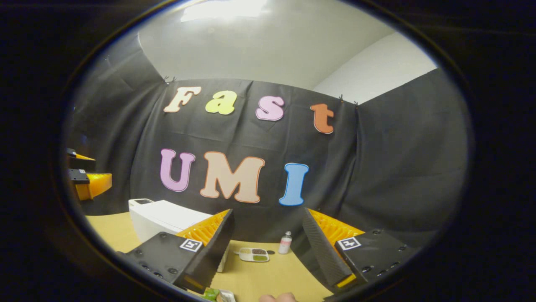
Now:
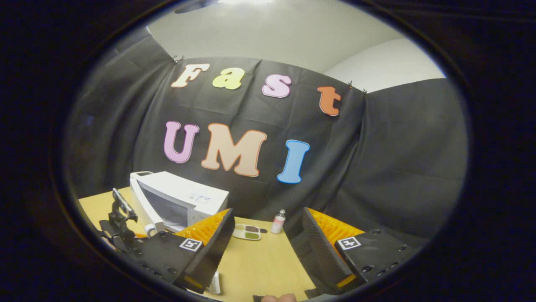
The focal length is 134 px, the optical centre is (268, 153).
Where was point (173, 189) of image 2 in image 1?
[176, 220]
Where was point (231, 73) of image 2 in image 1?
[223, 97]
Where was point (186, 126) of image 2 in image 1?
[181, 155]
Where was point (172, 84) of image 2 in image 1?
[165, 109]
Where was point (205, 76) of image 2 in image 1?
[198, 100]
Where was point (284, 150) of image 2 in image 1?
[284, 174]
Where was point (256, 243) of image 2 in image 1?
[265, 264]
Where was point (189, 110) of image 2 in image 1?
[183, 138]
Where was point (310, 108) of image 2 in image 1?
[305, 129]
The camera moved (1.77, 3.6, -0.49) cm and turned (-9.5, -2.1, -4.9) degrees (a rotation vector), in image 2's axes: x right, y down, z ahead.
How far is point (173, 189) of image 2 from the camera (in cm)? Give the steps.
In image 1: (176, 220)
Lens distortion: too large to triangulate
Estimated depth ≈ 44.9 cm
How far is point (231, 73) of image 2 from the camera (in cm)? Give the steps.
In image 1: (223, 97)
Lens distortion: too large to triangulate
Estimated depth ≈ 77.5 cm
